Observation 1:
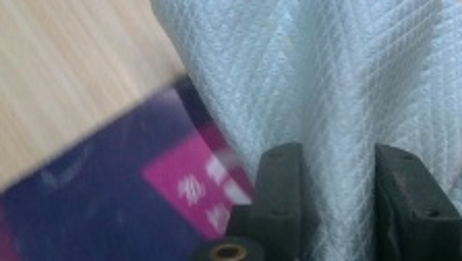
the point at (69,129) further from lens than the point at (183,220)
Yes

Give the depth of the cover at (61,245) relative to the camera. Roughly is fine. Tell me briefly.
It's about 11 cm away.

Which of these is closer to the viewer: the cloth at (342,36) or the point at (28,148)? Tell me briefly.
The closer one is the cloth at (342,36).

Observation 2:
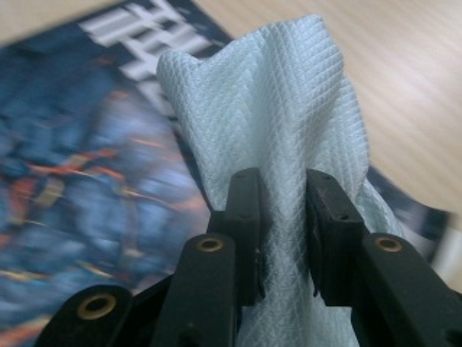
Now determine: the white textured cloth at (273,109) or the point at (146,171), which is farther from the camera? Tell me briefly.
The point at (146,171).

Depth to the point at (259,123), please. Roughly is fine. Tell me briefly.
Roughly 10 cm.

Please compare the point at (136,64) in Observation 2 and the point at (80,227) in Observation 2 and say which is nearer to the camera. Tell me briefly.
Going with the point at (80,227) in Observation 2.

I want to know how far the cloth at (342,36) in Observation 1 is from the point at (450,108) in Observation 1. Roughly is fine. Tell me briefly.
My estimate is 4 cm.

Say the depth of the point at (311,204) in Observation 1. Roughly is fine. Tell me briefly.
Approximately 9 cm.

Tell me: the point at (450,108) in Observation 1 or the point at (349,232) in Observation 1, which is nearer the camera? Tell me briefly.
Pretty sure it's the point at (349,232) in Observation 1.

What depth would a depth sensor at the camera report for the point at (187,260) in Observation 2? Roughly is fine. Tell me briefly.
6 cm, roughly.

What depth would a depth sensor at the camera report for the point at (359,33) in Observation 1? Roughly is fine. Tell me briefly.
Roughly 9 cm.

